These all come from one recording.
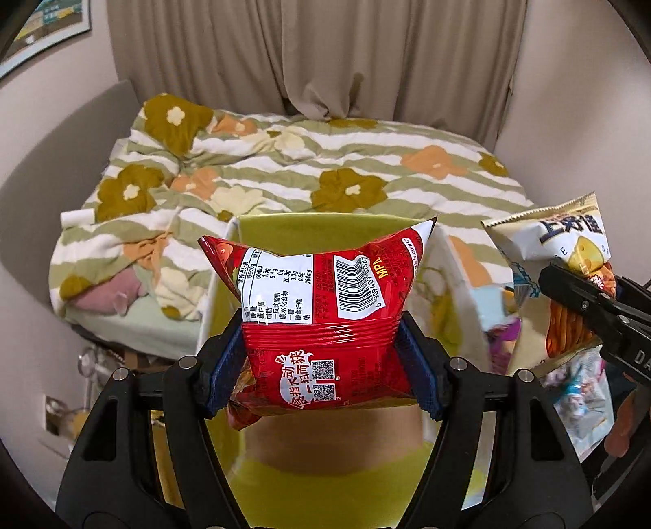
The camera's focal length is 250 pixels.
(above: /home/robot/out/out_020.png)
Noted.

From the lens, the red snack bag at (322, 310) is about 95 millimetres away.
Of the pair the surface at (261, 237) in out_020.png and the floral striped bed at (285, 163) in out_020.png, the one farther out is the floral striped bed at (285, 163) in out_020.png.
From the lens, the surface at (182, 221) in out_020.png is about 565 millimetres away.
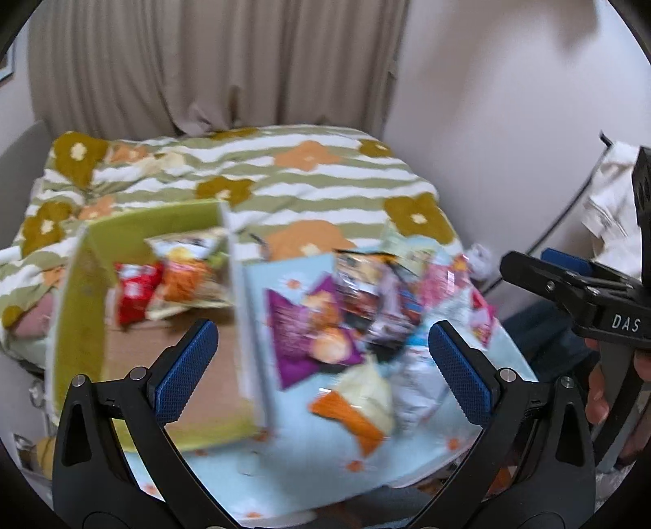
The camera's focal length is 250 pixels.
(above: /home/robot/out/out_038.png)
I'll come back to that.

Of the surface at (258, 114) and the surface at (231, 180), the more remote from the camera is the surface at (258, 114).
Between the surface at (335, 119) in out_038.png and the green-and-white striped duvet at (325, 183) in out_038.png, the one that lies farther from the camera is the surface at (335, 119) in out_038.png.
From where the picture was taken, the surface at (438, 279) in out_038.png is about 339 millimetres away.
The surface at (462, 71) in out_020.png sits 811 millimetres from the camera.
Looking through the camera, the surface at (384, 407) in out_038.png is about 235 millimetres away.
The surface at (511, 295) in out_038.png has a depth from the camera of 764 millimetres.
